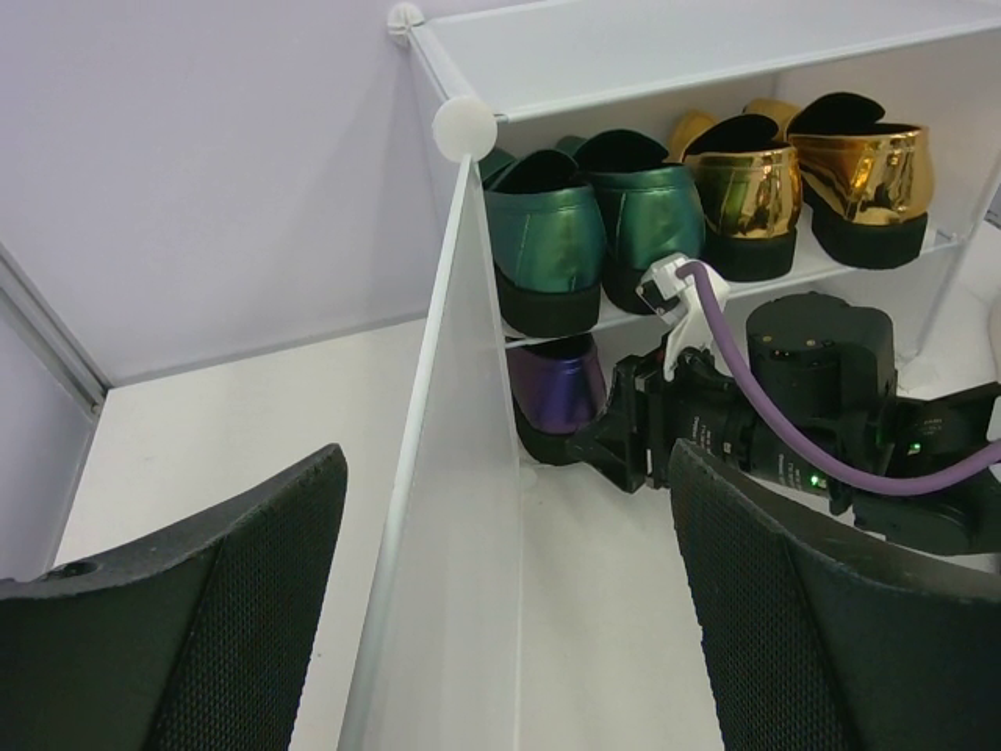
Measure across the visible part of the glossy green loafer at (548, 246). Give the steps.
True span ≈ 14.0 cm
Edge pixels: (535, 153), (561, 335)
Apparent span = √((561 - 535)² + (335 - 153)²) = 184 px
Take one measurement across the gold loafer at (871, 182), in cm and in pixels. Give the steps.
True span ≈ 15.5 cm
Edge pixels: (823, 97), (913, 256)
Apparent span = √((913 - 823)² + (256 - 97)²) = 183 px
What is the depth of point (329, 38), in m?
0.567
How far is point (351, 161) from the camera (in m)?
0.645
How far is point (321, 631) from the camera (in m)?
0.486
